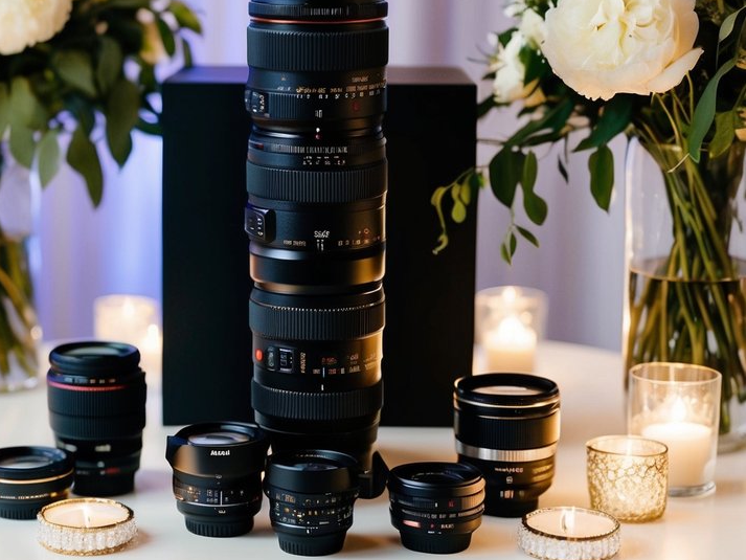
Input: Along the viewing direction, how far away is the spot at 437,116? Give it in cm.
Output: It's about 182.4 centimetres away.
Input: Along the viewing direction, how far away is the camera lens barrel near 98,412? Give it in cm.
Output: It's about 164.3 centimetres away.
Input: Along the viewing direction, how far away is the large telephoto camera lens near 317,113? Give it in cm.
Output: It's about 160.3 centimetres away.
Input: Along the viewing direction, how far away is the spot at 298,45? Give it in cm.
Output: It's about 159.7 centimetres away.
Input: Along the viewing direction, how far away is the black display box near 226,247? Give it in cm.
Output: It's about 183.2 centimetres away.
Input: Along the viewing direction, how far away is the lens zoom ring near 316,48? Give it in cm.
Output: It's about 159.5 centimetres away.
